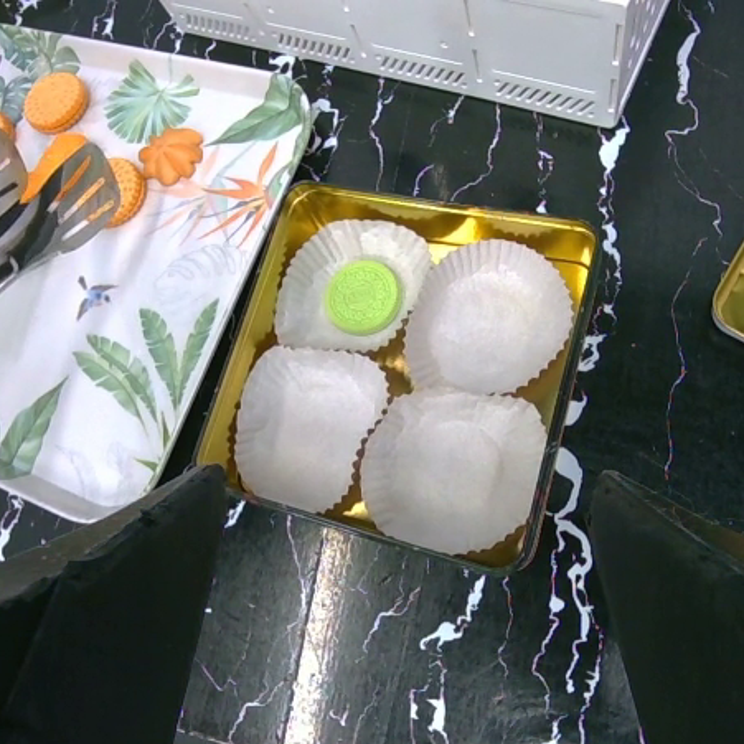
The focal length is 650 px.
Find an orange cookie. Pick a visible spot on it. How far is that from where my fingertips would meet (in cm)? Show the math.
Where the fingertips would meet: pixel (399, 487), depth ≈ 14.9 cm
Orange cookie: pixel (58, 99), depth ≈ 45.6 cm
Ahead = object depth − fingertip depth = 45.6 − 14.9 = 30.7 cm
Right of the fingertips ≈ -24.7 cm
Down from the fingertips ≈ -23.6 cm
Distance = √(ahead² + right² + down²) = √(30.7² + (-24.7)² + (-23.6)²) = 45.9 cm
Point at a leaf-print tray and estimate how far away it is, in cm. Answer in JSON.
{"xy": [58, 400], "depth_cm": 40.9}
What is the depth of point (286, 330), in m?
0.37
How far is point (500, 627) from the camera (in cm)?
32.1
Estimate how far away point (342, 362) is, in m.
0.35
